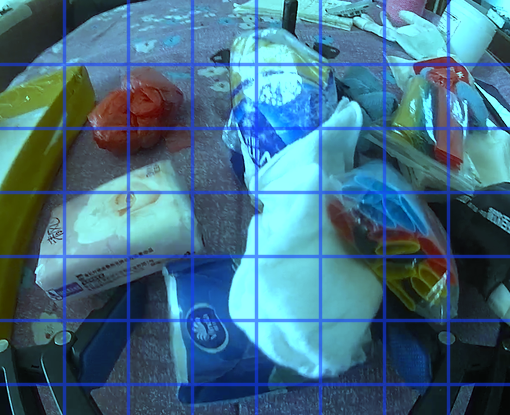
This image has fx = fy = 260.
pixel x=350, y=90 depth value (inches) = 5.3
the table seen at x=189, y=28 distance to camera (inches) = 11.5
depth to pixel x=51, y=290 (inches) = 3.2
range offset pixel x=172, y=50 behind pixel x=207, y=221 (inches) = 4.2
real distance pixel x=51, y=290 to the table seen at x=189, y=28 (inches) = 13.9
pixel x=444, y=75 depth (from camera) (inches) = 5.6
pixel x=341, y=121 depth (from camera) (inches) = 3.3
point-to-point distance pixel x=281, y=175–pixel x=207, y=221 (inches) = 2.2
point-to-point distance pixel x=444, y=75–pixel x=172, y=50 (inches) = 10.6
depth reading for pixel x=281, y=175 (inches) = 3.7
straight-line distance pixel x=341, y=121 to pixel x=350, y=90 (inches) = 2.7
